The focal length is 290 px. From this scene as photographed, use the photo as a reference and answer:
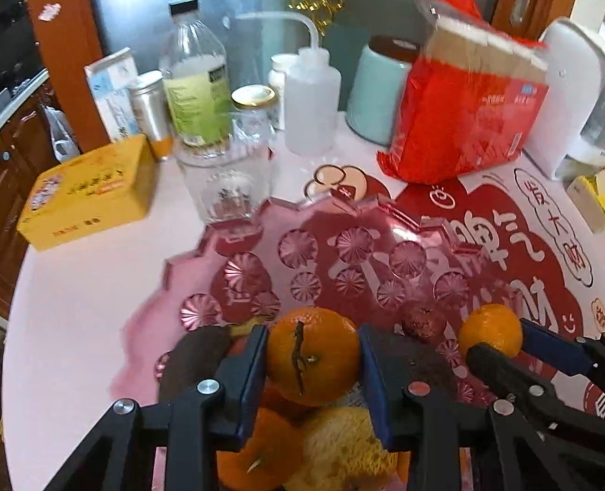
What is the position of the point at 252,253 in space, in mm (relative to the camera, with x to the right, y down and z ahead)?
(-35, 5, 200)

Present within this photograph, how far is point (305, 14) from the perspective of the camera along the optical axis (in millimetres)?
302

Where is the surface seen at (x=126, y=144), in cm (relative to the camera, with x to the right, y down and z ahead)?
(-20.9, -12.2, 28.1)

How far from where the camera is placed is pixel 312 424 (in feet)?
0.43

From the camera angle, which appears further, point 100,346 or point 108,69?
point 108,69

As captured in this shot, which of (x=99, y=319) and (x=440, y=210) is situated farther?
(x=440, y=210)

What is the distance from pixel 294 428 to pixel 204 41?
1.096 ft

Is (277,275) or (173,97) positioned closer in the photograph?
(277,275)

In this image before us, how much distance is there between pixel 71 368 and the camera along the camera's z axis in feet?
0.60

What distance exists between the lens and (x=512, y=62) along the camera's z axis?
21.2cm

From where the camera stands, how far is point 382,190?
0.31m

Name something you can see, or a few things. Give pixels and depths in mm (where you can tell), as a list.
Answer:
- red tissue pack [466,107]: 232 mm
- clear glass [226,182]
- yellow box [90,192]: 239 mm
- mandarin [310,347]: 95 mm
- pink see-through fruit plate [216,244]
- squeeze bottle [310,98]: 280 mm

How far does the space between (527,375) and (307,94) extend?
0.30m

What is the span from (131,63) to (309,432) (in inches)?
16.81

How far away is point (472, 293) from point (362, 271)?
8.7cm

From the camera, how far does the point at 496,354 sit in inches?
4.20

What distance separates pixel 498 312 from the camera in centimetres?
12.6

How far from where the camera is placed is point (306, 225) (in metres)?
0.21
